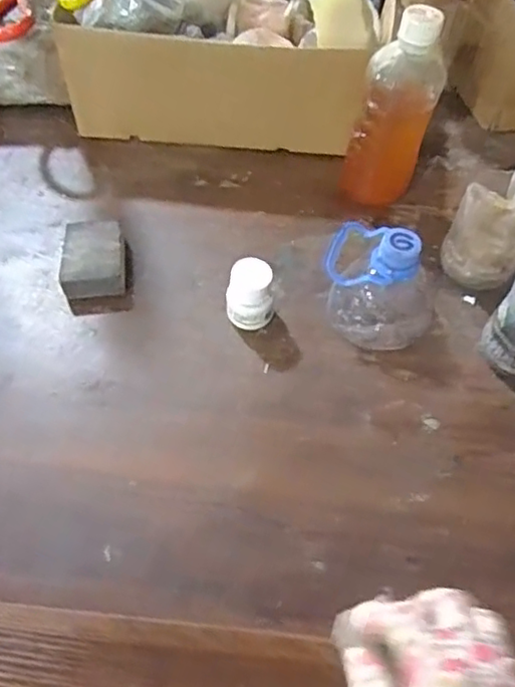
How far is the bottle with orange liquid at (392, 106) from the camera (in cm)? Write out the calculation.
Endpoints: (429, 5), (363, 204)
Actual span ~ 18.0 cm
Span in the image = sqrt((429 - 363)**2 + (204 - 5)**2) = 210 px
Focal length ~ 630 px
Distance from the camera = focal length * actual span / span in the image = 630 * 18.0 / 210 = 54.0 cm
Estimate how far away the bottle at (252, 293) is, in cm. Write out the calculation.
Endpoints: (249, 256), (249, 331)
Actual span ~ 6.2 cm
Span in the image = 331 - 256 = 75 px
Distance from the camera = focal length * actual span / span in the image = 630 * 6.2 / 75 = 52.1 cm
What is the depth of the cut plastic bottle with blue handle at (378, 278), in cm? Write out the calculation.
Endpoints: (382, 226), (382, 351)
Actual span ~ 10.4 cm
Span in the image = 351 - 226 = 125 px
Distance from the camera = focal length * actual span / span in the image = 630 * 10.4 / 125 = 52.4 cm
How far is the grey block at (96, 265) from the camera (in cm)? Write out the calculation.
Endpoints: (92, 221), (92, 298)
Actual span ~ 7.0 cm
Span in the image = 298 - 221 = 77 px
Distance from the camera = focal length * actual span / span in the image = 630 * 7.0 / 77 = 57.3 cm
